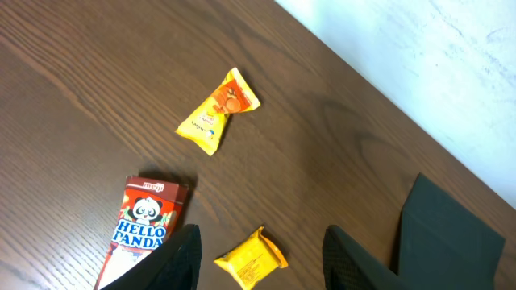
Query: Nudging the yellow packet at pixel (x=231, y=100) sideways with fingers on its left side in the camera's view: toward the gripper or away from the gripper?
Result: toward the gripper
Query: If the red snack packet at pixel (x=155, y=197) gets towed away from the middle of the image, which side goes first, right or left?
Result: left
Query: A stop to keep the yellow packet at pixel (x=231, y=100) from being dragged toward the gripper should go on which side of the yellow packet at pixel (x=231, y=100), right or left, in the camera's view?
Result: right
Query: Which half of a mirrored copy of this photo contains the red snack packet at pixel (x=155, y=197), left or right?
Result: right
